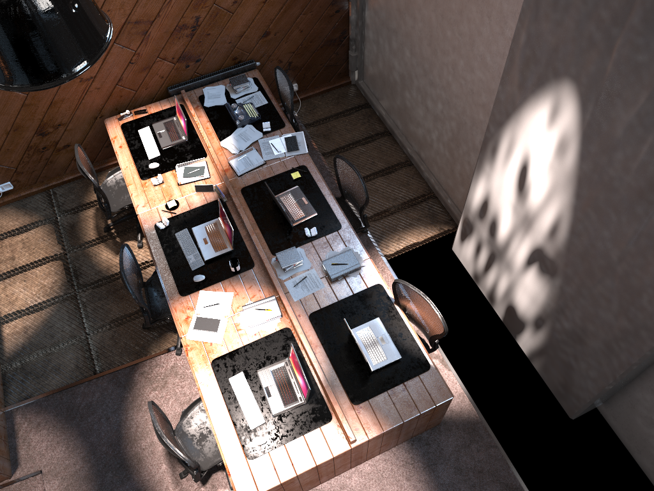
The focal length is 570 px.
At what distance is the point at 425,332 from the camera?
4.68 metres

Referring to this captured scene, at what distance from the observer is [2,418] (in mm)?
4966

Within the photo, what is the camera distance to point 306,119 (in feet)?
22.6

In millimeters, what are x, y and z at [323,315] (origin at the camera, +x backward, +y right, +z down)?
(-4660, -29, 575)

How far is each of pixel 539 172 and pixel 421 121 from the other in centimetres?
231

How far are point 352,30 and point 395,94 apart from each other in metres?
0.94

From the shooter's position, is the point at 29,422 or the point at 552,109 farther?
the point at 29,422

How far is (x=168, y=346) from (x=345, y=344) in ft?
6.10

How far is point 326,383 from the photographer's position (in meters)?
4.27

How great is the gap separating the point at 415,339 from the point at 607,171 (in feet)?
6.42

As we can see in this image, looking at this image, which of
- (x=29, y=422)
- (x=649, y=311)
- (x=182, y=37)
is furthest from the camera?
(x=182, y=37)

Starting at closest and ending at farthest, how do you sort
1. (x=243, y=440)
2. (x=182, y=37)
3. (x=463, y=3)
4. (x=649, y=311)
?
(x=649, y=311)
(x=243, y=440)
(x=463, y=3)
(x=182, y=37)

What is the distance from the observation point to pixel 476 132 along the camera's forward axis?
505cm

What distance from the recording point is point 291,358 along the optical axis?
4.35 m

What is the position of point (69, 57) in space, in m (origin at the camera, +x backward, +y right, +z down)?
(-1.68, -0.77, -0.56)

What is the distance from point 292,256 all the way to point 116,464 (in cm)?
230

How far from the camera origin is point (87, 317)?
5.55 metres

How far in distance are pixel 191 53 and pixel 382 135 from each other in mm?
2335

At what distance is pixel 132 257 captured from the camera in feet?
16.1

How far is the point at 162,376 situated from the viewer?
5196 mm

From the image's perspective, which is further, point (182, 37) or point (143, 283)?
point (182, 37)

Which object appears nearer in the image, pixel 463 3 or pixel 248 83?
pixel 463 3

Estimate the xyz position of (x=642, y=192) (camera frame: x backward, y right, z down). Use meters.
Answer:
(-3.07, 1.71, -0.29)
